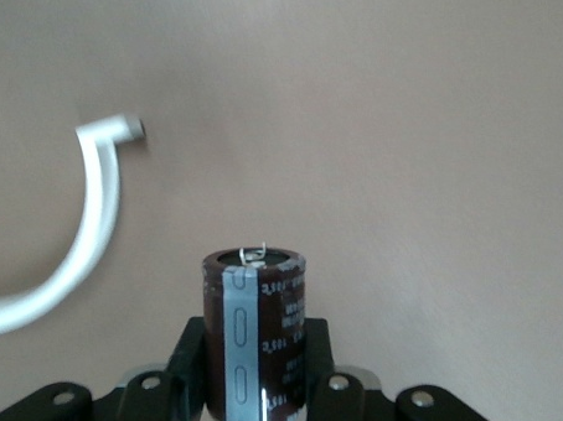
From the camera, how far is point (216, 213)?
27.3 cm
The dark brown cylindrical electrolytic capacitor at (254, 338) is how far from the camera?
13.1 cm
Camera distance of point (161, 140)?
26.5 cm
